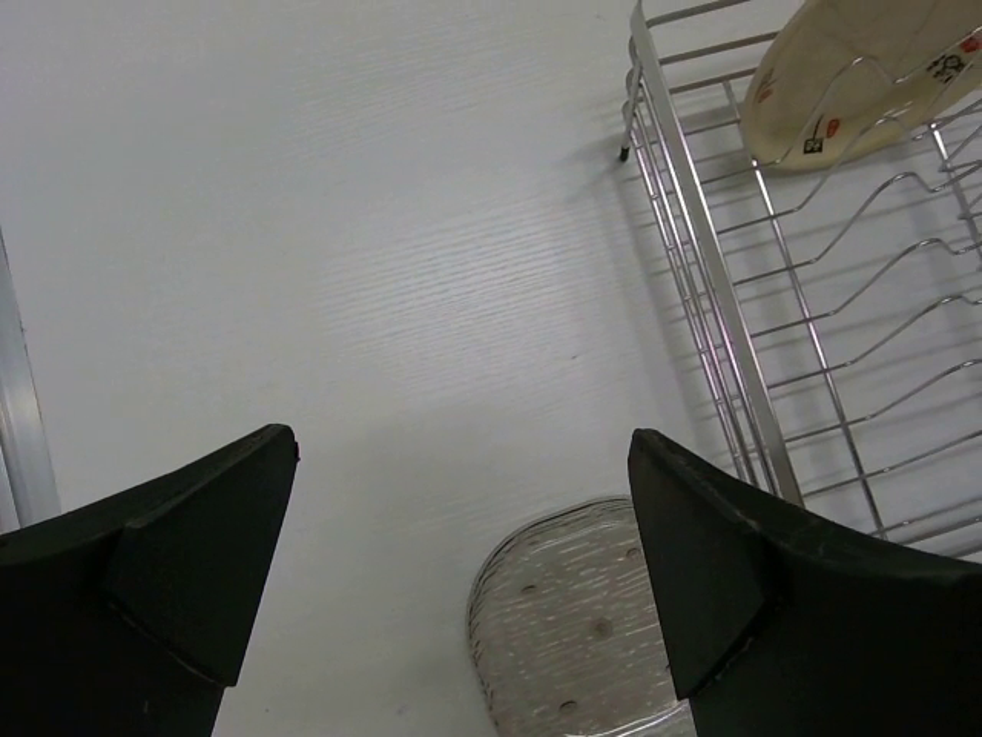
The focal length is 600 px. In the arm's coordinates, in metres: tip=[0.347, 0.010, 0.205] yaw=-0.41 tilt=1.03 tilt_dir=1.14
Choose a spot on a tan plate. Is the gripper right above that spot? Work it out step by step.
Tan plate: pixel (856, 72)
Spot straight below the gripper: (458, 453)
Error right in the picture ≈ 0.200 m
Error up in the picture ≈ 0.190 m
Picture right, in the arm's axes = (cos(yaw), sin(yaw)) = (cos(-0.41), sin(-0.41)) = (0.917, -0.399)
Picture up, in the arm's axes = (-sin(yaw), cos(yaw)) = (0.399, 0.917)
Move = error right · picture right + error up · picture up = 0.200 · (0.917, -0.399) + 0.190 · (0.399, 0.917) = (0.259, 0.094) m
Goal = tip + move = (0.347, 0.010) + (0.259, 0.094) = (0.606, 0.104) m
Distance to move = √(0.259² + 0.094²) = 0.276 m
Lined up (within 0.02 m)? 0.276 ≥ 0.02, so no
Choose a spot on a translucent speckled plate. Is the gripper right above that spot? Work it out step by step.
Translucent speckled plate: pixel (571, 660)
Spot straight below the gripper: (458, 453)
Error right in the picture ≈ 0.065 m
Error up in the picture ≈ -0.114 m
Picture right, in the arm's axes = (cos(yaw), sin(yaw)) = (cos(-0.41), sin(-0.41)) = (0.917, -0.399)
Picture up, in the arm's axes = (-sin(yaw), cos(yaw)) = (0.399, 0.917)
Move = error right · picture right + error up · picture up = 0.065 · (0.917, -0.399) + (-0.114) · (0.399, 0.917) = (0.014, -0.130) m
Goal = tip + move = (0.347, 0.010) + (0.014, -0.130) = (0.361, -0.120) m
Distance to move = √(0.014² + (-0.130)²) = 0.131 m
Lined up (within 0.02 m)? 0.131 ≥ 0.02, so no
